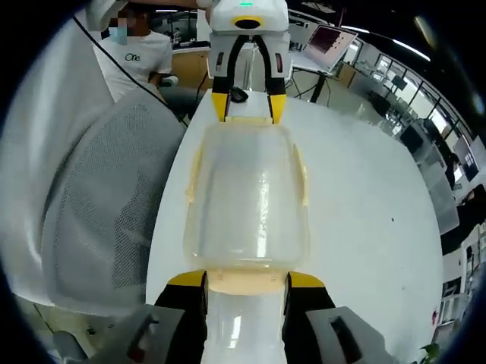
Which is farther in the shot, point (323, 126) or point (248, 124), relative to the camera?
point (323, 126)

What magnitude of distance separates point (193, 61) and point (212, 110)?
1.418 m

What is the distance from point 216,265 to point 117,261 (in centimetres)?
18.5

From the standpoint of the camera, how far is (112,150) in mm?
206

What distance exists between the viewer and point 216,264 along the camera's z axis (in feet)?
0.532

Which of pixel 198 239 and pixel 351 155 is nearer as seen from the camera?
pixel 198 239

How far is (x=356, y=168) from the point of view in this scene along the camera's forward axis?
14.86 inches

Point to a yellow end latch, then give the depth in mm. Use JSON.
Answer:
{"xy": [248, 281], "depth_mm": 109}

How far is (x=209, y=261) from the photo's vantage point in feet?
0.537

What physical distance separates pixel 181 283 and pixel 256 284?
0.187ft

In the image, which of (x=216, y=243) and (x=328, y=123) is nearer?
(x=216, y=243)

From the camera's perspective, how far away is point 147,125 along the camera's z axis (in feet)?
0.924

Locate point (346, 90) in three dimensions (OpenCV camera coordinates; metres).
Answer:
(2.663, -2.694, 2.874)

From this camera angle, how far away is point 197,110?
1.399 feet

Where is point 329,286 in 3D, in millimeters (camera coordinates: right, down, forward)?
(157, 170, 227)

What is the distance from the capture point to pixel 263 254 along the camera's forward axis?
0.555 feet

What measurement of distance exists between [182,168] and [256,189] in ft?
0.635

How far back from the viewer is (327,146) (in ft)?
1.324
